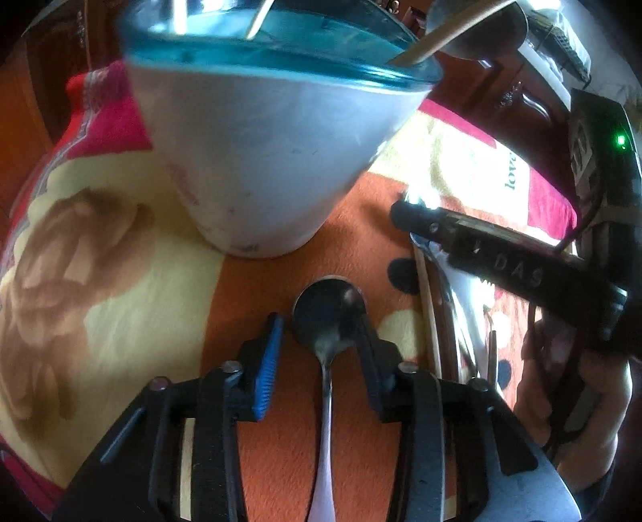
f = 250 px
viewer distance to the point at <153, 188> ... 140 millimeters
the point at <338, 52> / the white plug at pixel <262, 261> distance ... Not in this picture
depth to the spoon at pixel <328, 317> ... 119 millimeters
